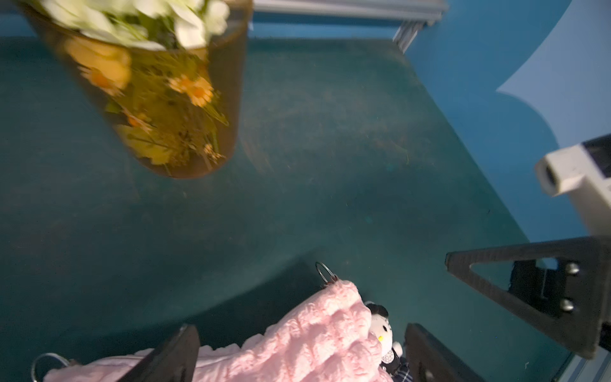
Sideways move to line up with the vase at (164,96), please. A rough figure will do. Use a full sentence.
The off-center distance of the vase at (164,96) from the gripper centerline is 11 cm to the left.
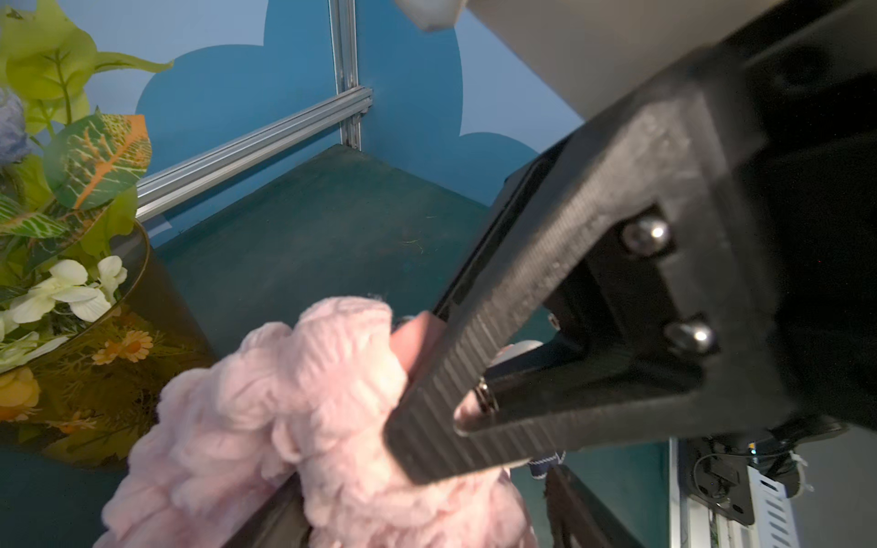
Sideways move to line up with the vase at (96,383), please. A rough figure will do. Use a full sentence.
The off-center distance of the vase at (96,383) from the gripper centerline is 23 cm to the left.
